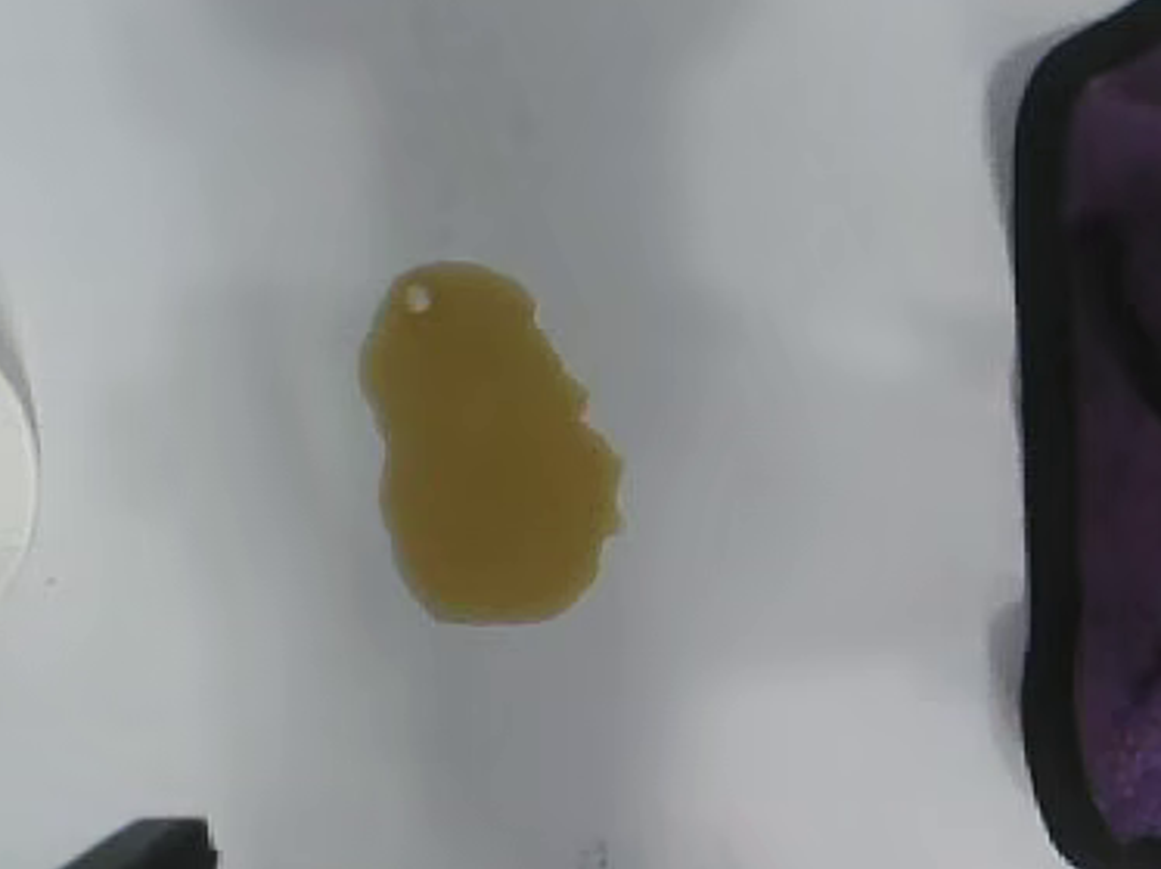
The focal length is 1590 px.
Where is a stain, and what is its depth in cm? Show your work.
Position in the image: (501, 488)
Opposite edges: (465, 265), (522, 621)
Apparent span = √((522 − 465)² + (621 − 265)²) = 361 px
True span ≈ 7.0 cm
Depth = focal length × true span / apparent span = 1590 × 7.0 / 361 = 30.8 cm
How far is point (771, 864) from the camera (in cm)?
29.4
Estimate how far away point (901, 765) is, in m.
0.288
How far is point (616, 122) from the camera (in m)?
0.303
